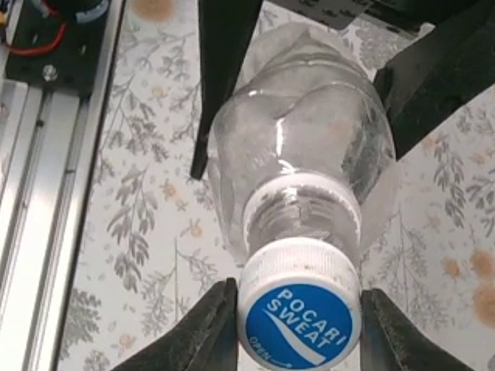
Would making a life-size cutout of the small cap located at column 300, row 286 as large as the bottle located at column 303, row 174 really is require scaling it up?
yes
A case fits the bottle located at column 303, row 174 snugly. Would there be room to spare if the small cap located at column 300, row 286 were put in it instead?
yes
